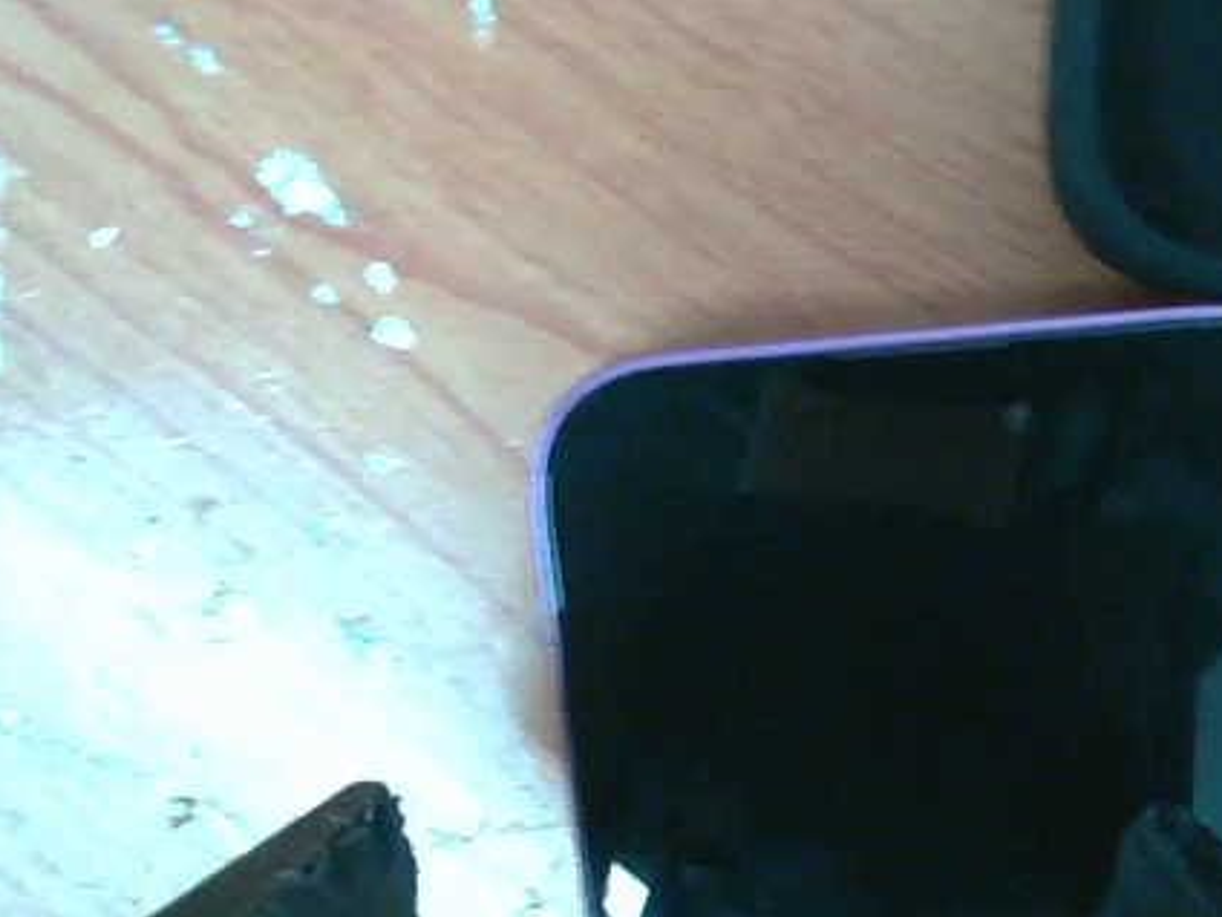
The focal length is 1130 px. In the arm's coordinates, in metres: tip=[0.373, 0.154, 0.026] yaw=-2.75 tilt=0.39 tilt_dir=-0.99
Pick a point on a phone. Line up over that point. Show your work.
Phone: at (912, 604)
Spot straight below the gripper: (780, 789)
Gap right in the image: about 0.013 m
Gap up in the image: about 0.018 m
Image right, in the arm's axes = (cos(yaw), sin(yaw)) = (cos(-2.75), sin(-2.75)) = (-0.924, -0.382)
Image up, in the arm's axes = (-sin(yaw), cos(yaw)) = (0.382, -0.924)
Move = gap right * image right + gap up * image up = 0.013 * (-0.924, -0.382) + 0.018 * (0.382, -0.924) = (-0.005, -0.022) m
Target = tip + move = (0.373, 0.154) + (-0.005, -0.022) = (0.368, 0.132) m
Distance to move = sqrt((-0.005)^2 + (-0.022)^2) = 0.023 m
Lined up to begin with (within 0.02 m)? 0.023 >= 0.02, so no
